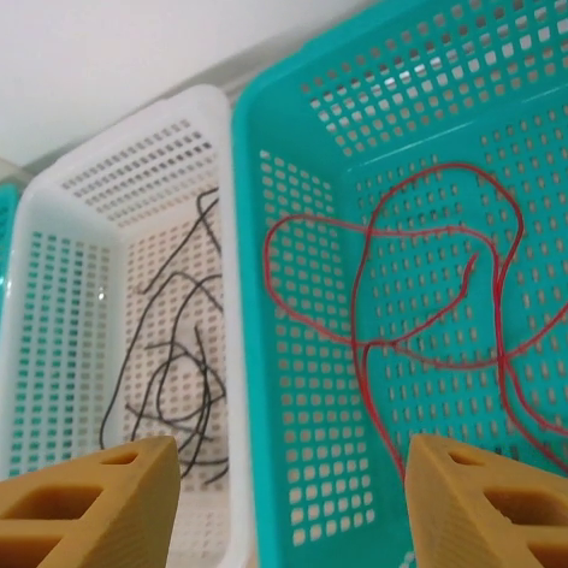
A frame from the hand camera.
the teal basket located at [551, 95] along-axis offset from the jaw tips: 11.0 inches
pre-approach TCP alignment for the teal basket located at [551, 95]: 6.9 inches right; 1.7 inches up
